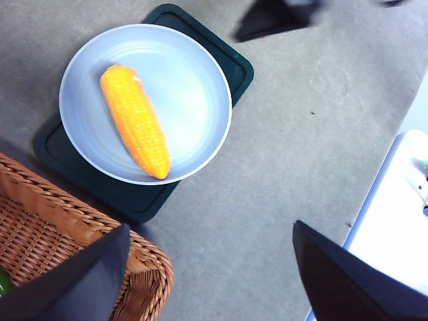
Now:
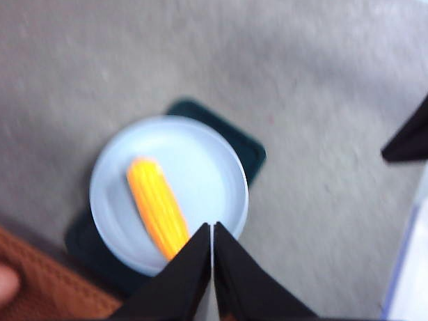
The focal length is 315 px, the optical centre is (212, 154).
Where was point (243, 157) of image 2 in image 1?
[228, 73]
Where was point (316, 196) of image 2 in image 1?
[301, 119]
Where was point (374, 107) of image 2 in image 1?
[371, 32]
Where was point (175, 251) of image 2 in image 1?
[152, 162]
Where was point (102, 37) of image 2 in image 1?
out of view
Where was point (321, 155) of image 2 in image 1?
[310, 78]
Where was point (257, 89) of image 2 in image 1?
[249, 0]
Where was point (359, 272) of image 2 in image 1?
[334, 194]
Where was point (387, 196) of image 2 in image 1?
[371, 124]
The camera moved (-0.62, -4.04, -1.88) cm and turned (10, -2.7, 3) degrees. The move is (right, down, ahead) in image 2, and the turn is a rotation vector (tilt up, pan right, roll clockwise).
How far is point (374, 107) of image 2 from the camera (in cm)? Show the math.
Same point in image 1: (371, 32)
Lens distortion: small
Without the rotation = (371, 32) rotated by (-10, 2.7, -3) degrees = (376, 82)
Shift in y = 82 - 107 = -25 px
Pixels from centre = 82 - 154 = -72 px
Depth = (focal length * move down - pixels from centre * move ahead) / shift = (315 * (-4.04) - (-72) * (-1.88)) / (-25) = (-1272.6 - 135.36) / (-25) = -1407.96 / (-25) = 56.3 cm
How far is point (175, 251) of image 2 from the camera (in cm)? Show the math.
Same point in image 1: (152, 162)
Lens distortion: small
Without the rotation = (152, 162) rotated by (-10, 2.7, -3) degrees = (168, 220)
Shift in y = 220 - 251 = -31 px
Pixels from centre = 220 - 154 = 66 px
Depth = (focal length * move down - pixels from centre * move ahead) / shift = (315 * (-4.04) - 66 * (-1.88)) / (-31) = (-1272.6 - (-124.08)) / (-31) = -1148.52 / (-31) = 37.0 cm
